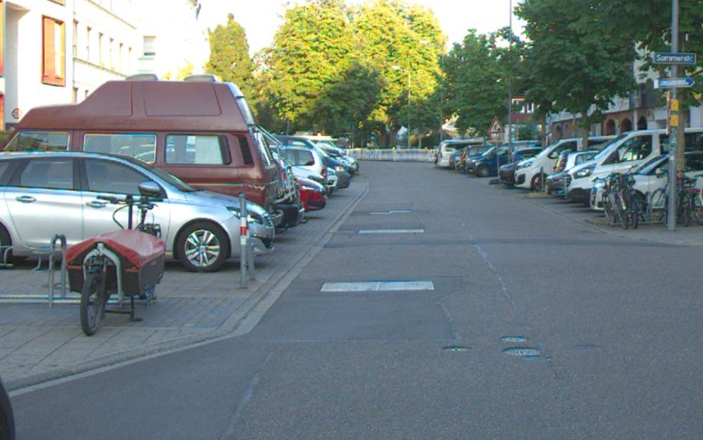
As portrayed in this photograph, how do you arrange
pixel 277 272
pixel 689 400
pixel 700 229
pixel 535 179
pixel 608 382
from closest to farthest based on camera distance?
pixel 689 400 → pixel 608 382 → pixel 277 272 → pixel 700 229 → pixel 535 179

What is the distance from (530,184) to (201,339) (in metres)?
37.5

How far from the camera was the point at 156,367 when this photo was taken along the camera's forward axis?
9.45 metres

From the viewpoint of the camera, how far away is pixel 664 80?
2418cm

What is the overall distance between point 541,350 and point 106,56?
6251 cm

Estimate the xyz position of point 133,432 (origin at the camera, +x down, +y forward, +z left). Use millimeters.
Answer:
(1130, 7363, 1215)

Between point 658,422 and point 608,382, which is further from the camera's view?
point 608,382

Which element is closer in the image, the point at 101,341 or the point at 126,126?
the point at 101,341

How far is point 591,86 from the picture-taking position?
41.9 m

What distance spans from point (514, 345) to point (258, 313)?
327 cm

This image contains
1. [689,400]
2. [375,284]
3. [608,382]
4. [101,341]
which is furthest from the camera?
[375,284]

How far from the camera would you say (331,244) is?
2171 cm

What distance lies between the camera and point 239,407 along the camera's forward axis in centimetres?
775

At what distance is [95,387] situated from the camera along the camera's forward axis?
876cm

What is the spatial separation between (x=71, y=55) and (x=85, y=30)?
385 centimetres

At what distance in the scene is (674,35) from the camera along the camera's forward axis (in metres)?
28.4

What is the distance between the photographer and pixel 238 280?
15.4 meters

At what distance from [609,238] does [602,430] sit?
50.1 feet

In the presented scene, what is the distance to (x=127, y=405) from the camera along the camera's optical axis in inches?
320

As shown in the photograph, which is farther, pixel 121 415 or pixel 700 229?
pixel 700 229

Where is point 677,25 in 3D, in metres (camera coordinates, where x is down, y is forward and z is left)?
(-3.94, 26.88, -6.97)

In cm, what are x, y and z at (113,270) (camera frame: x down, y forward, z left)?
(41, 1131, 205)

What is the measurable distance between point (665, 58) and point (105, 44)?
4981 cm
